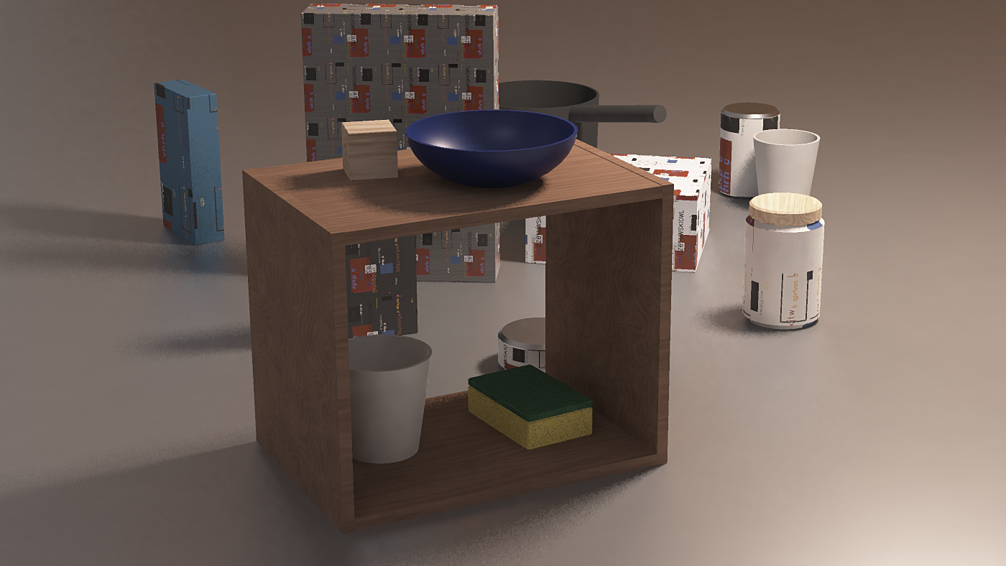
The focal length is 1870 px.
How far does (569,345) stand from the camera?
1.711m

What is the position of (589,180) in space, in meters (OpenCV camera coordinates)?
(0.071, -0.084, 1.533)

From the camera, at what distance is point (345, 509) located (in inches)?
57.87

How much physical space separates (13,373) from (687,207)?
74.3 centimetres

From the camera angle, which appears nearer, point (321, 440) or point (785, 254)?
point (321, 440)

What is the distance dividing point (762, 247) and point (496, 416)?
39.8 centimetres

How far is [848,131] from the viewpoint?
2689 mm

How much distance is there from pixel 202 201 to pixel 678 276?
0.562 meters

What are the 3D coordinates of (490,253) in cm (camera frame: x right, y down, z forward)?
(-1.4, -3.2, 204.7)

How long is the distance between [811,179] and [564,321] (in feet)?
2.207

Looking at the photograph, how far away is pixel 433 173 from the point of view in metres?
1.557

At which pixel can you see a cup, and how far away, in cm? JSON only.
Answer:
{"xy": [387, 396], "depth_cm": 154.8}

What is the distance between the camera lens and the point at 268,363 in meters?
1.584

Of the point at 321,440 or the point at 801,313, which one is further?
the point at 801,313

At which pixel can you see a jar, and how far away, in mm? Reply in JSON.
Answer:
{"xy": [783, 261], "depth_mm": 1882}

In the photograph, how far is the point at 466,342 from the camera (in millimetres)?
1880

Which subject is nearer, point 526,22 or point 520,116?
point 520,116

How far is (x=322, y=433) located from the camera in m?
1.482

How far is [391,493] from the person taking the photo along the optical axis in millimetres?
1522
